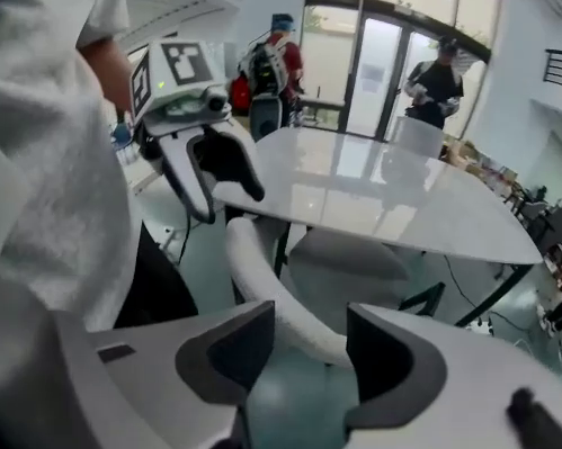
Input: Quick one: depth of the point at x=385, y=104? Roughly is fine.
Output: 240 cm.
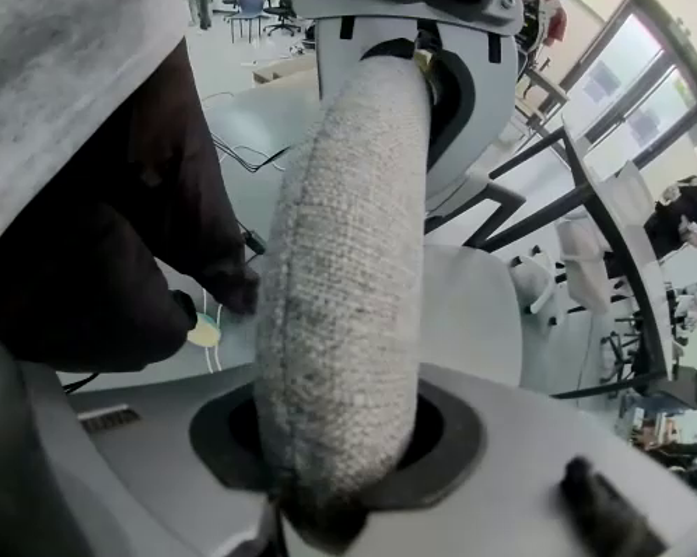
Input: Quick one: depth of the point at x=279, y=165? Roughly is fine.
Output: 97 cm.
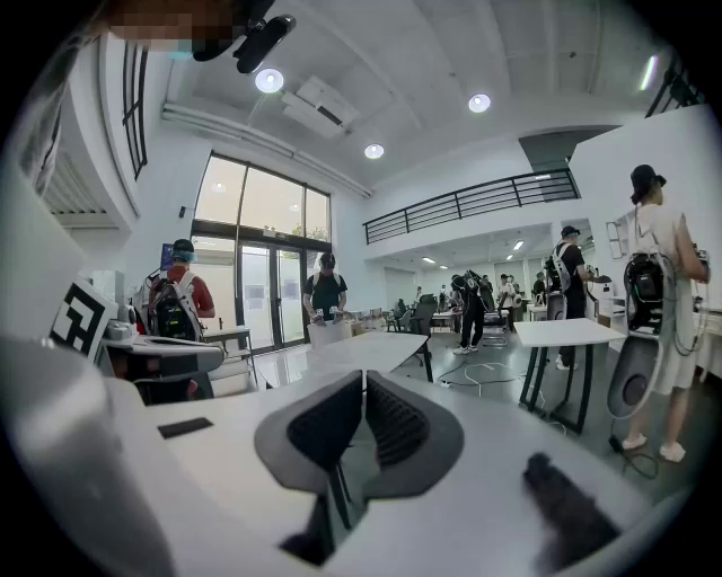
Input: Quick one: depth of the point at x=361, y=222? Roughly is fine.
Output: 589 cm.
